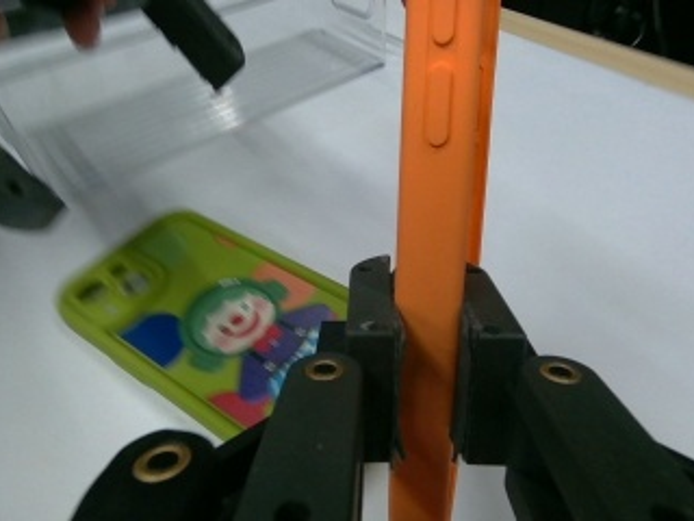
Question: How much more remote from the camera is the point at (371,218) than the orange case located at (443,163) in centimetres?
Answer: 17.6

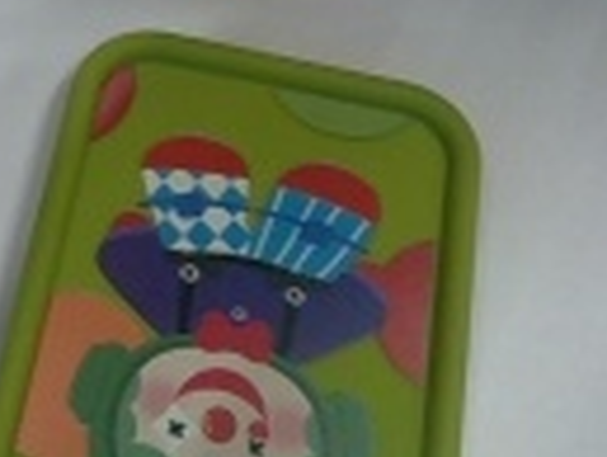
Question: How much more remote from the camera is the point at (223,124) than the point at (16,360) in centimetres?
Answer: 3.1

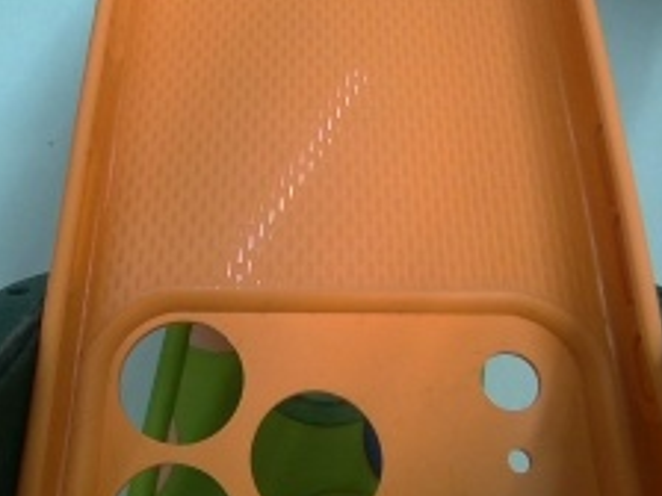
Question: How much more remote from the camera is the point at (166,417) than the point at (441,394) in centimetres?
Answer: 6.5

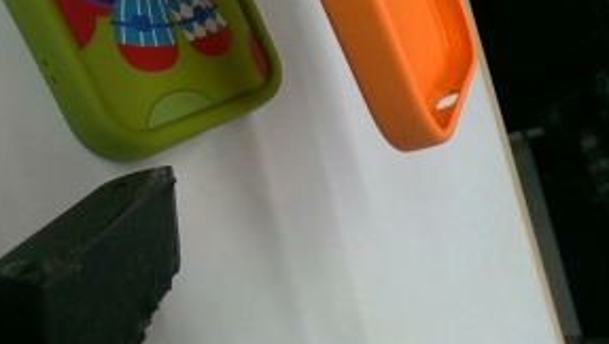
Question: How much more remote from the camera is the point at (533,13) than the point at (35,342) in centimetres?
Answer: 122.8

